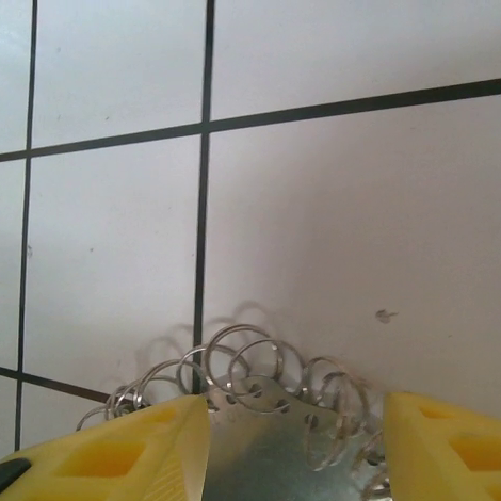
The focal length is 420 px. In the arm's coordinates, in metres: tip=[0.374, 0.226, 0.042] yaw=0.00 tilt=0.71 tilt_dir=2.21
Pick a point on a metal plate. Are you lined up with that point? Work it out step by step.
Metal plate: at (259, 471)
Where the gripper would land if lowered straight down: (342, 389)
Gap right in the image ≈ -0.029 m
Gap up in the image ≈ -0.027 m
Image right, in the arm's axes = (cos(yaw), sin(yaw)) = (cos(0.00), sin(0.00)) = (1.000, 0.000)
Image up, in the arm's axes = (-sin(yaw), cos(yaw)) = (0.000, 1.000)
Move = gap right * image right + gap up * image up = -0.029 * (1.000, 0.000) + (-0.027) * (0.000, 1.000) = (-0.029, -0.027) m
New position = tip + move = (0.374, 0.226) + (-0.029, -0.027) = (0.345, 0.199) m
Distance to move = sqrt((-0.029)^2 + (-0.027)^2) = 0.040 m
Lined up (within 0.02 m)? 0.040 >= 0.02, so no
